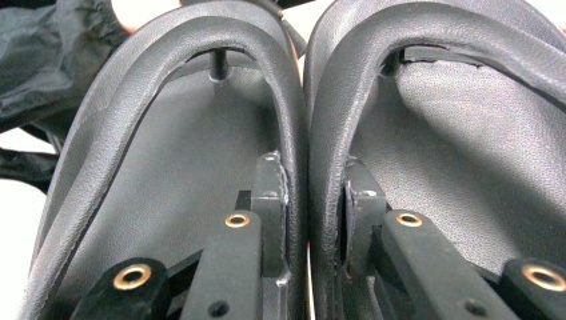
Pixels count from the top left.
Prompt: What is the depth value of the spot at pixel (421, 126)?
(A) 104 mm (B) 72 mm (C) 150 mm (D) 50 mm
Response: C

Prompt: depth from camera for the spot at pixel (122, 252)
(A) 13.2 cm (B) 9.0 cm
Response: A

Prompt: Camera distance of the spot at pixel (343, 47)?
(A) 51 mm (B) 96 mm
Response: B

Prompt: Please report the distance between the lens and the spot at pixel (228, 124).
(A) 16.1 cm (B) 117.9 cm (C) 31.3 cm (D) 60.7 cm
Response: A

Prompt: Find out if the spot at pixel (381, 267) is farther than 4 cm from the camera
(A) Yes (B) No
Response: A

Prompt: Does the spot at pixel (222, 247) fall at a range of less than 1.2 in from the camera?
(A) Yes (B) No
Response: B

